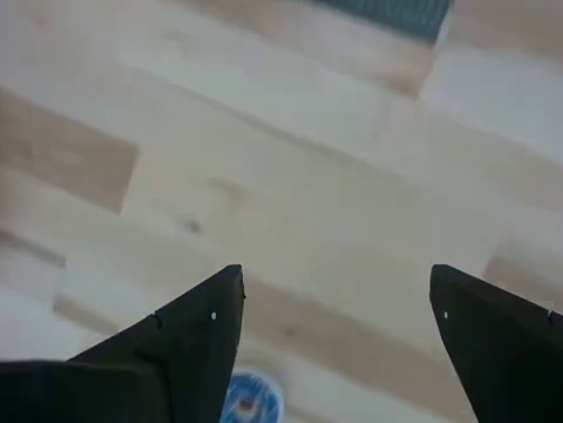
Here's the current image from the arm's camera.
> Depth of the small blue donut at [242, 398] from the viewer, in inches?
9.7
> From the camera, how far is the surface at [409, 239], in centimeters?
22.8
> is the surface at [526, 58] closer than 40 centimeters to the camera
Yes
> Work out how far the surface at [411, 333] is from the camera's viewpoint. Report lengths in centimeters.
23.8
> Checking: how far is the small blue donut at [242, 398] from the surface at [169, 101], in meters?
0.193
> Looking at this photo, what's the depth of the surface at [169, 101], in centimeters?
23.7
